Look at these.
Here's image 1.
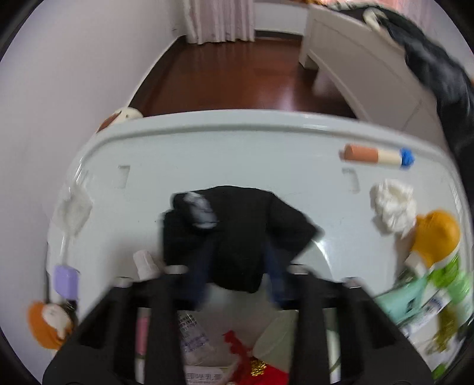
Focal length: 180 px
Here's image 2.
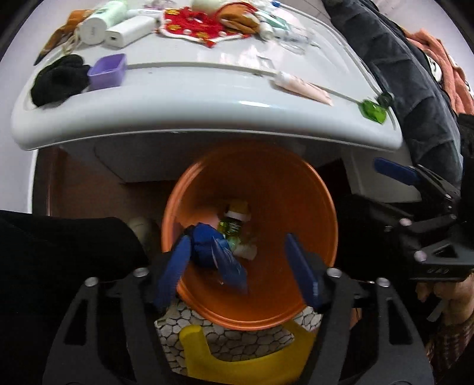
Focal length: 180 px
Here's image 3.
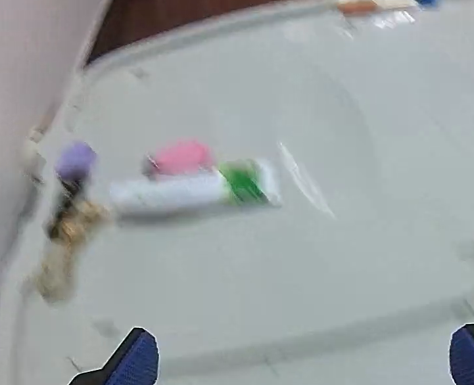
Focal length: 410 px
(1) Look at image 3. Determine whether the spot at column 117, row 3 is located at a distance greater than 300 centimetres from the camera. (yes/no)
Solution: No
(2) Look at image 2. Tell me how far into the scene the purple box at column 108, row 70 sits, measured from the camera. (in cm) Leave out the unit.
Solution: 9.6
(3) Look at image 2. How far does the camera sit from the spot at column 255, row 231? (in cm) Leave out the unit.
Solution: 43.8
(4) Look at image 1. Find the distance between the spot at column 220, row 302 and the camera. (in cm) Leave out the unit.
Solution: 12.8
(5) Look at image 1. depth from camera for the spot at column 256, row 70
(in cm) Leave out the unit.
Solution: 119.3
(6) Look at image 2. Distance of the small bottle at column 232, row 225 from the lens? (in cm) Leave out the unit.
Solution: 41.9
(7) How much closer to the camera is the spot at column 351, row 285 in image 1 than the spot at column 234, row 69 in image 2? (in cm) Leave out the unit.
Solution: 9.1
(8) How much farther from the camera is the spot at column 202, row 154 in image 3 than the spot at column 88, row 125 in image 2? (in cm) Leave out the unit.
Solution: 20.3
